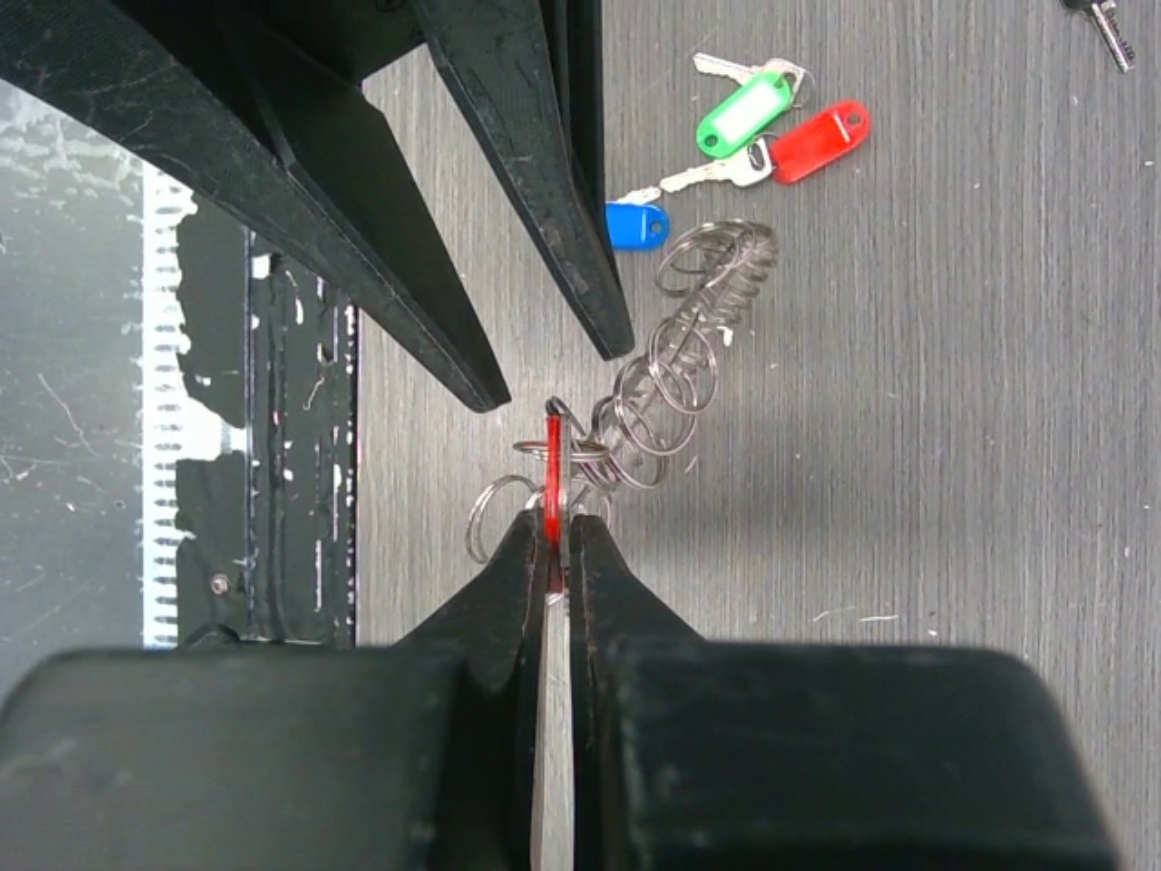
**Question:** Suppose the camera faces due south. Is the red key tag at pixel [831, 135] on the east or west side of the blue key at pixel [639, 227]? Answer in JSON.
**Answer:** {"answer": "west"}

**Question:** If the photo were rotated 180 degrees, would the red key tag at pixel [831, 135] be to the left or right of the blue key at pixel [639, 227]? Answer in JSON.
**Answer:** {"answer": "left"}

